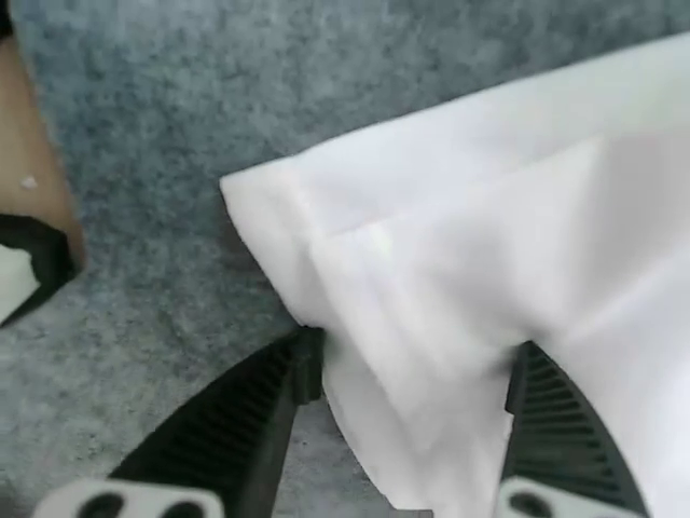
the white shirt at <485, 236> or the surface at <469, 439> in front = The white shirt at <485, 236>.
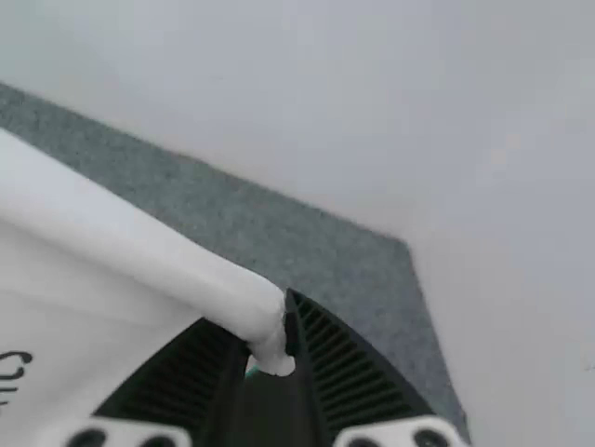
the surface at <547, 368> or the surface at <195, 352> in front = The surface at <195, 352>.
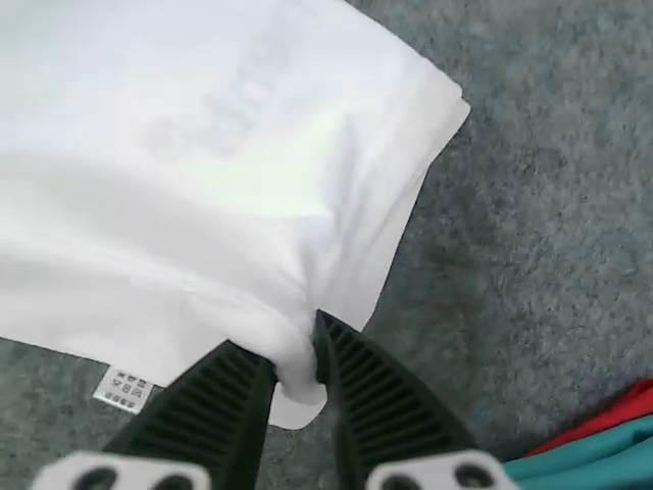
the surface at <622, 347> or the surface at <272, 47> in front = The surface at <272, 47>.
